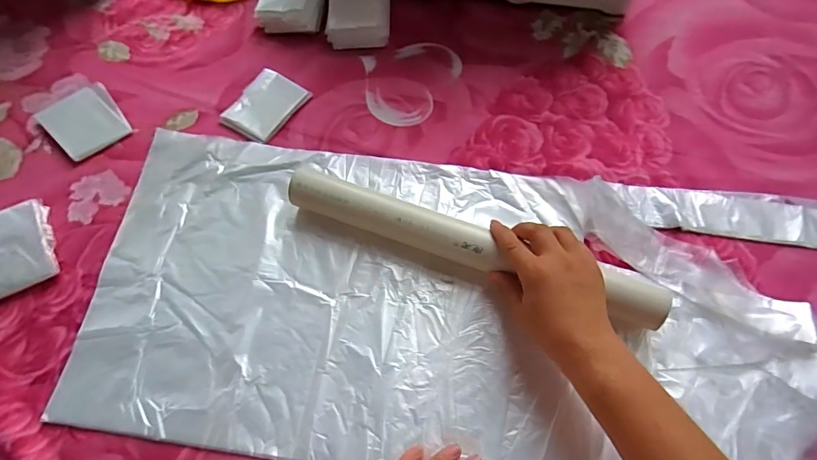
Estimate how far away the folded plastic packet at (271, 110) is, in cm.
47.7
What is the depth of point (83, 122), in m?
0.464
